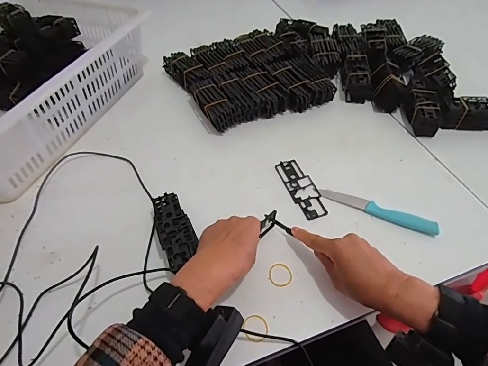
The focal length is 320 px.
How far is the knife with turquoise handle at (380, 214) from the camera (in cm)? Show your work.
Opposite edges: (318, 191), (439, 231)
Real size ≈ 19.3 cm
Size in pixels = √((439 − 318)² + (231 − 191)²) = 127 px
Distance from the camera = focal length × real size / size in pixels = 320 × 19.3 / 127 = 48.6 cm
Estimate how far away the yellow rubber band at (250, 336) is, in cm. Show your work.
Opposite edges: (255, 314), (255, 342)
Real size ≈ 3.4 cm
Size in pixels = 342 − 314 = 28 px
Distance from the camera = focal length × real size / size in pixels = 320 × 3.4 / 28 = 38.9 cm
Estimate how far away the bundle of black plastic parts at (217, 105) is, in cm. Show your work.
Opposite edges: (198, 81), (232, 126)
Real size ≈ 11.2 cm
Size in pixels = √((232 − 198)² + (126 − 81)²) = 56 px
Distance from the camera = focal length × real size / size in pixels = 320 × 11.2 / 56 = 64.0 cm
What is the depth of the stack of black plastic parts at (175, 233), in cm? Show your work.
Opposite edges: (159, 196), (185, 263)
Real size ≈ 10.3 cm
Size in pixels = √((185 − 159)² + (263 − 196)²) = 72 px
Distance from the camera = focal length × real size / size in pixels = 320 × 10.3 / 72 = 45.8 cm
